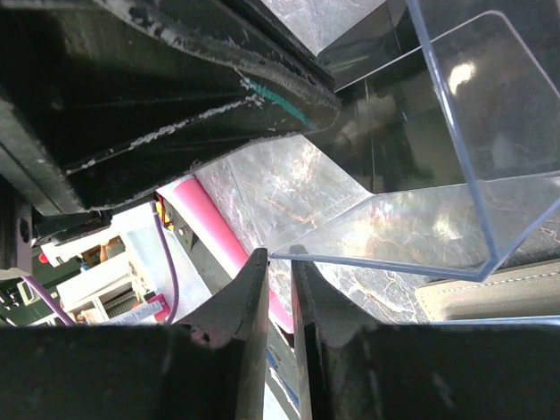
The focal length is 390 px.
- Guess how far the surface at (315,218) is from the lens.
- 228 mm
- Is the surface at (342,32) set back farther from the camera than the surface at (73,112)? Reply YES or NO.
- YES
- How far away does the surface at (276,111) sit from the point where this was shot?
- 104 mm
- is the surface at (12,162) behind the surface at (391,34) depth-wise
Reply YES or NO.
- NO
